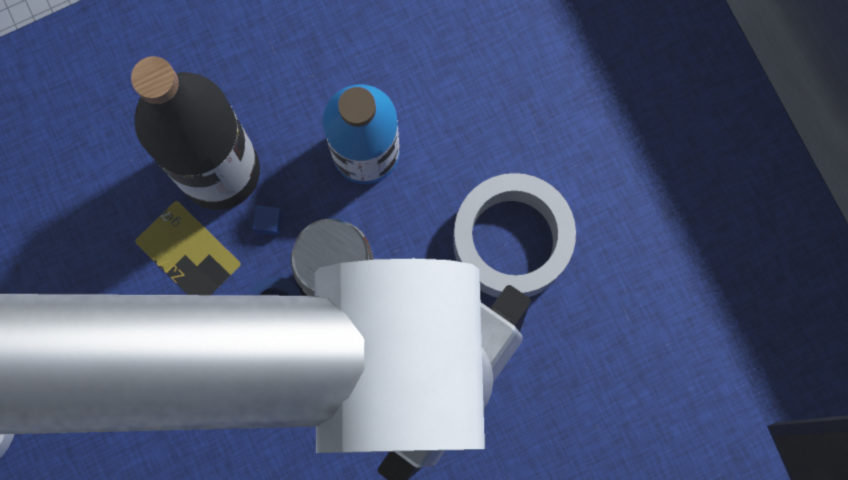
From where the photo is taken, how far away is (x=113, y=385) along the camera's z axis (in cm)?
56.2

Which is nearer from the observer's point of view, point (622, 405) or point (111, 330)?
point (111, 330)

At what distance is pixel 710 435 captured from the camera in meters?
1.177

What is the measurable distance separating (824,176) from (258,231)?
1.819 ft

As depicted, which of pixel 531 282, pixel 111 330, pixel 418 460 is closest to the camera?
pixel 111 330

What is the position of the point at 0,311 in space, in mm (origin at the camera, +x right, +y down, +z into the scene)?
(-180, 30, 558)

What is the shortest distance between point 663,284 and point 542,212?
0.128 meters

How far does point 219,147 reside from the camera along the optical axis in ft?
3.378

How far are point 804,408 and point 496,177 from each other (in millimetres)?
346

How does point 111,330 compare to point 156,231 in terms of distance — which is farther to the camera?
point 156,231

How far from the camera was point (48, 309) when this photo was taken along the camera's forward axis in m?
0.565

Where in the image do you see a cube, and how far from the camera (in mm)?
[267,220], 1187 mm

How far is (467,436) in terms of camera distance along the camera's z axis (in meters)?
0.602

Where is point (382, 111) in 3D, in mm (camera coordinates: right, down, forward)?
(-34, -106, 1088)

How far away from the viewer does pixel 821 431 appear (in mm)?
955

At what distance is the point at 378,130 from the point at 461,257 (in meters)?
0.144

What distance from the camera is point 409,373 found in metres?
0.591

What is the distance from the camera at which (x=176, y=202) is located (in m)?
1.211
